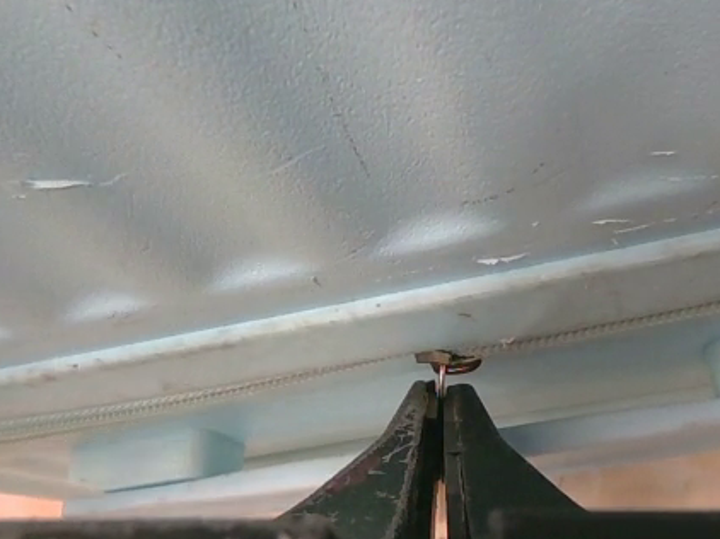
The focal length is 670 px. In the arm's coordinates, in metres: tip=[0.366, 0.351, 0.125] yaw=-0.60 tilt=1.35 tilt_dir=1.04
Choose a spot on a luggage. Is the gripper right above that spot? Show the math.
Luggage: pixel (429, 116)
Where the gripper would land: (445, 399)
Gap right in the picture ≈ 0.018 m (as if seen from straight overhead; perspective puts the point's pixel left of the landing spot)
Gap up in the picture ≈ 0.012 m
Picture right, in the arm's axes = (cos(yaw), sin(yaw)) = (cos(-0.60), sin(-0.60)) = (0.825, -0.565)
Picture up, in the arm's axes = (-sin(yaw), cos(yaw)) = (0.565, 0.825)
Move = gap right × picture right + gap up × picture up = 0.018 × (0.825, -0.565) + 0.012 × (0.565, 0.825) = (0.022, 0.000) m
Target = tip + move = (0.366, 0.351) + (0.022, 0.000) = (0.388, 0.351) m
Length of the move = √(0.022² + 0.000²) = 0.022 m
Lined up (within 0.02 m)? 0.022 ≥ 0.02, so no
